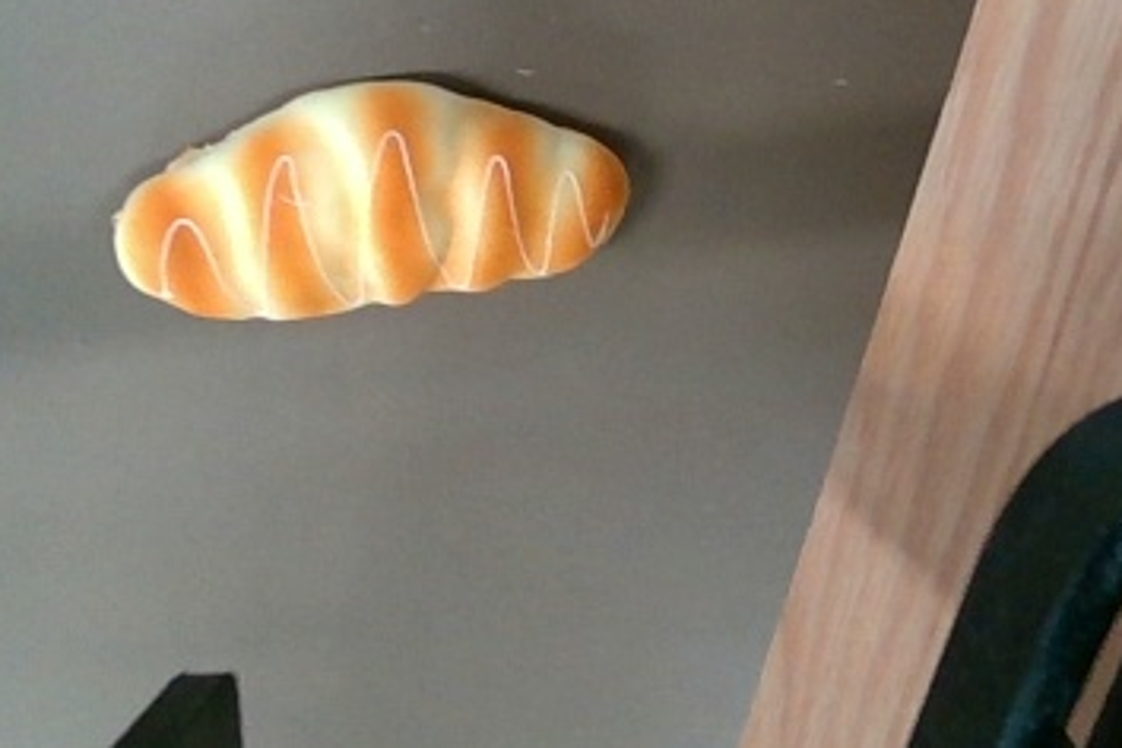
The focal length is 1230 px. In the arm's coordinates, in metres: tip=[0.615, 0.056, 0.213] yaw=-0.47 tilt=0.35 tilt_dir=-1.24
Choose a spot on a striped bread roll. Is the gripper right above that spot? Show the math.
Striped bread roll: pixel (375, 201)
Where the gripper would land: (456, 176)
Offset right in the picture: about -0.021 m
Offset up in the picture: about -0.003 m
Picture right, in the arm's axes = (cos(yaw), sin(yaw)) = (cos(-0.47), sin(-0.47)) = (0.892, -0.453)
Picture up, in the arm's axes = (-sin(yaw), cos(yaw)) = (0.453, 0.892)
Move = offset right * picture right + offset up * picture up = -0.021 * (0.892, -0.453) + (-0.003) * (0.453, 0.892) = (-0.020, 0.007) m
New position = tip + move = (0.615, 0.056) + (-0.020, 0.007) = (0.595, 0.063) m
Distance to move = sqrt((-0.020)^2 + 0.007^2) = 0.021 m
Lined up (within 0.02 m)? 0.021 >= 0.02, so no
